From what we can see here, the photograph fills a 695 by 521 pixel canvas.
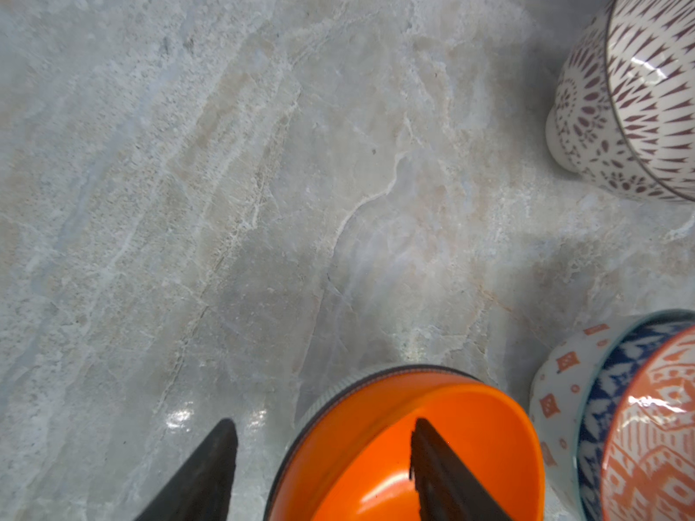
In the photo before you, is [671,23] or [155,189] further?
[671,23]

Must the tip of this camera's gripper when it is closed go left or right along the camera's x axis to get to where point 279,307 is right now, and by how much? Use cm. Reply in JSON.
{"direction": "left", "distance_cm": 2.9}

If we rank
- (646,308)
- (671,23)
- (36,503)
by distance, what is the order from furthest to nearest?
1. (646,308)
2. (671,23)
3. (36,503)

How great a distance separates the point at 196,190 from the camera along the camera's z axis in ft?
0.482

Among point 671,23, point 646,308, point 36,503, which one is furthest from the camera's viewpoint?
point 646,308

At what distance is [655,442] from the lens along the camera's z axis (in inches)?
7.04

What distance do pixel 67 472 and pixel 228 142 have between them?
0.563ft

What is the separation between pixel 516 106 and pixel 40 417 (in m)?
0.311

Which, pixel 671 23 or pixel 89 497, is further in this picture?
pixel 671 23

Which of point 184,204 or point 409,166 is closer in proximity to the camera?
point 184,204

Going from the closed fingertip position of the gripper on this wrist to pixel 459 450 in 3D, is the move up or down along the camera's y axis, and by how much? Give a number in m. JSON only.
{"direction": "down", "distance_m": 0.020}

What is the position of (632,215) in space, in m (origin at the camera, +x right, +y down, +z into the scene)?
(0.198, -0.029, 0.222)

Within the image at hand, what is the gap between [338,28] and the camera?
0.557 feet

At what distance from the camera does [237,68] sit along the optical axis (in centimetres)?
15.4

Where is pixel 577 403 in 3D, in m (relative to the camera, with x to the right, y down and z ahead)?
(0.100, 0.059, 0.136)

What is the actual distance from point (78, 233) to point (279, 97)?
121 millimetres

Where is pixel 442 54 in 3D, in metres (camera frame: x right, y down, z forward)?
(0.057, -0.118, 0.187)

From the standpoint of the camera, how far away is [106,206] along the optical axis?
13.6 cm

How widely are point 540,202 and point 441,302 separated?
0.093 meters

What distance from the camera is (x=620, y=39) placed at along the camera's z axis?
0.616 ft

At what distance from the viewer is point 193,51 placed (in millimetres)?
149

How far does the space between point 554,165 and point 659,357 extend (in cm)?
12.5

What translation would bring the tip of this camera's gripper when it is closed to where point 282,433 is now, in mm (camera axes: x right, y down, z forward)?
(-28, 35, 62)

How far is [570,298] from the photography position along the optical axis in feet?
0.678

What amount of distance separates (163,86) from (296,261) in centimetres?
10.9

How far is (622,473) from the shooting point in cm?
17.5

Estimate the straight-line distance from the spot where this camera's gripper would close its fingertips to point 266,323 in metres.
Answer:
0.074
